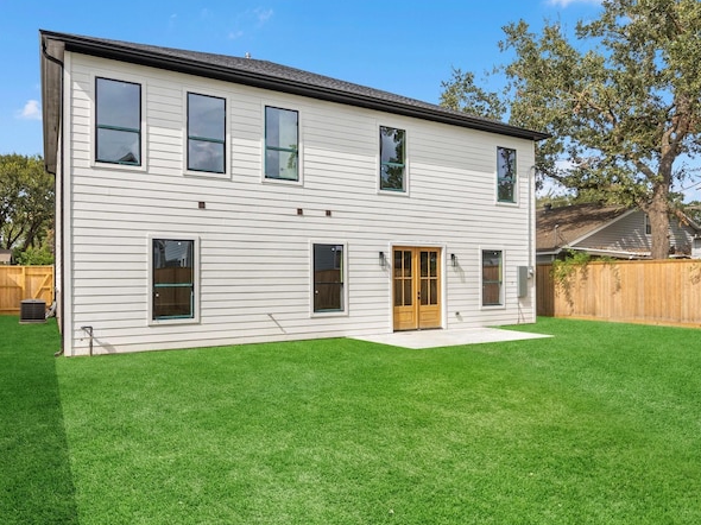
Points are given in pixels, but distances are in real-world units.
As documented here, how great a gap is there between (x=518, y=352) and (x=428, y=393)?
3.34 metres

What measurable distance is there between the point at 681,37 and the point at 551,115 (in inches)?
165

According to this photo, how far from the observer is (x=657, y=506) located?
9.43ft

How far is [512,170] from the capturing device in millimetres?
12692

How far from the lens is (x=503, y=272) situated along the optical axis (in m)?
12.5

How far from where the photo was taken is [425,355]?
789 centimetres

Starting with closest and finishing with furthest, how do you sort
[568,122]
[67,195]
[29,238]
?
1. [67,195]
2. [568,122]
3. [29,238]

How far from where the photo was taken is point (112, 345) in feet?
26.5

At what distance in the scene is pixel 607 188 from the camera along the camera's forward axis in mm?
17389

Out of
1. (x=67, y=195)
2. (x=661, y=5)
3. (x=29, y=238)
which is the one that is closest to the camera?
(x=67, y=195)

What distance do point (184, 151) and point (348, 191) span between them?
11.1 ft

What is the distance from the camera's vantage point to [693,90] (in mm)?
14750

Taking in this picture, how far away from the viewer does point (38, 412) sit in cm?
472

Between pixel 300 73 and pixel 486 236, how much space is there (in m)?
6.16

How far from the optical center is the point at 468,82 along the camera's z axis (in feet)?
76.7

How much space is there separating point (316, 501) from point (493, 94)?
75.6 feet

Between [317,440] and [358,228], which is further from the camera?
[358,228]

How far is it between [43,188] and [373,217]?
31.8m

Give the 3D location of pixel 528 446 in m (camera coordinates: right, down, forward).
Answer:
(1.44, 1.49, 3.88)

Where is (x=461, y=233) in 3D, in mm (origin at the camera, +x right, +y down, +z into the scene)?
(2725, -712, 11815)

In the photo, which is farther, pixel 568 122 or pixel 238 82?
pixel 568 122

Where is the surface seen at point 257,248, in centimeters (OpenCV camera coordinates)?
(-179, -26, 933)

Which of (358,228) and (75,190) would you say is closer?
(75,190)
